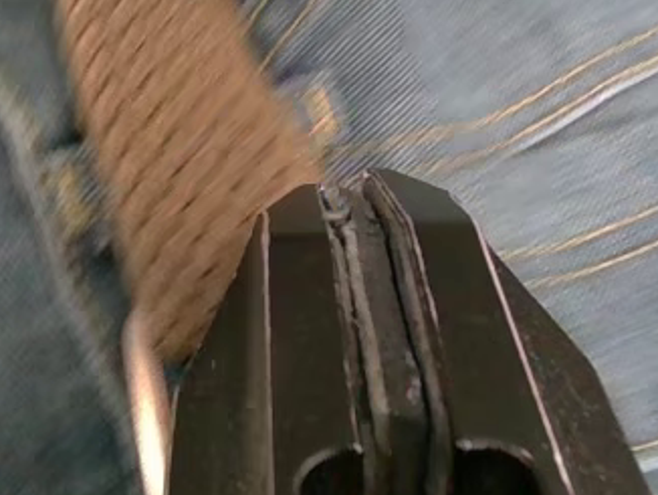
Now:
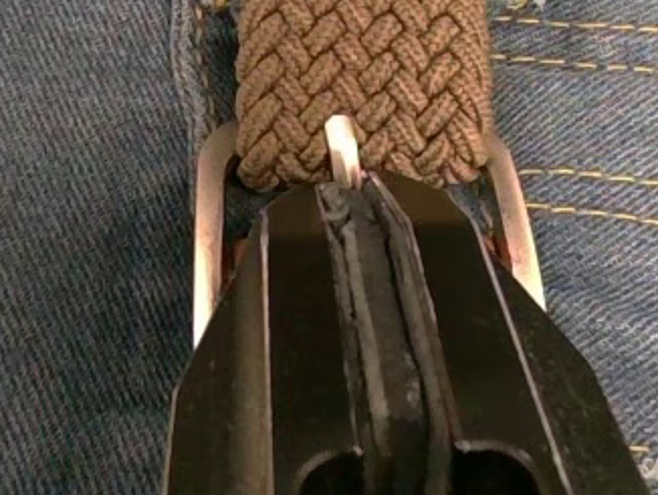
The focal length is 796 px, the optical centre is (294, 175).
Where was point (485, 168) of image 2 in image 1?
hidden
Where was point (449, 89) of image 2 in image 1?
hidden
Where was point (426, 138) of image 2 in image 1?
hidden
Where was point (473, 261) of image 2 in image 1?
on the gripper
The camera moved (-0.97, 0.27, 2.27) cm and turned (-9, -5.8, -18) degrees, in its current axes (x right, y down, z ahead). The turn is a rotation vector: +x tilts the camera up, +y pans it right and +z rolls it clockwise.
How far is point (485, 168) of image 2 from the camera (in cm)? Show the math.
Match in image 1: hidden, so can't triangulate
Depth by eye ≈ 10.1 cm
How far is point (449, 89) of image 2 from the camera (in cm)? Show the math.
Match in image 1: hidden, so can't triangulate
Depth by eye ≈ 9.9 cm
